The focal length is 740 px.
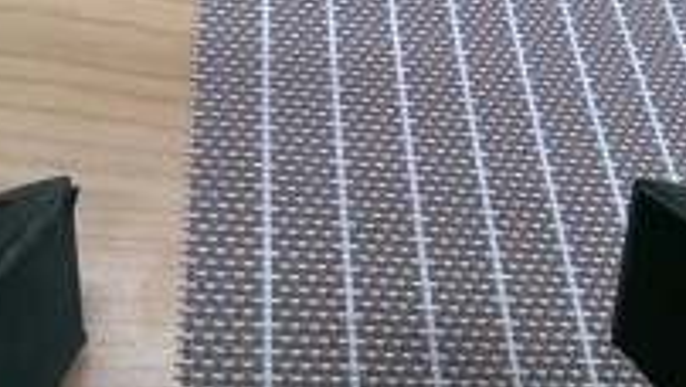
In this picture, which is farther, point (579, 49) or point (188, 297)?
point (579, 49)

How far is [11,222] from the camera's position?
7.7cm

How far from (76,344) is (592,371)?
0.08m

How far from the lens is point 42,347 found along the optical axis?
0.08 metres

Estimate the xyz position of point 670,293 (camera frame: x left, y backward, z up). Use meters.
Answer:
(-0.038, -0.089, -0.012)

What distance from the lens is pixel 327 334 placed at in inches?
4.36

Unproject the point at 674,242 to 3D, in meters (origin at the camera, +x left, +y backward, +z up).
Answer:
(-0.038, -0.089, -0.006)

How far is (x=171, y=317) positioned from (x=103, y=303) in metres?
0.01

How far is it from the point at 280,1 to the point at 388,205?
4.7 centimetres

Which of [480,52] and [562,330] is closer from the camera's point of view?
[562,330]

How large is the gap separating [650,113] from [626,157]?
0.045 ft

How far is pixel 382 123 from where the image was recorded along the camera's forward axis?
13.2 cm

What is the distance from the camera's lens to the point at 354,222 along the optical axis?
4.77 inches

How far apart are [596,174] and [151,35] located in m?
0.09

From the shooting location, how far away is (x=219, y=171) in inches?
4.73

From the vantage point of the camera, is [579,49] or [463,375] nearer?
[463,375]

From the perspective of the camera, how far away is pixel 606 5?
0.16 metres

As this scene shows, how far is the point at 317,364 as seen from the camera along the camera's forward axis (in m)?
0.11

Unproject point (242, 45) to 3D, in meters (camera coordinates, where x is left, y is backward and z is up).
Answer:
(0.019, -0.134, 0.027)

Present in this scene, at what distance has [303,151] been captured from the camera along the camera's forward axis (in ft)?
0.41
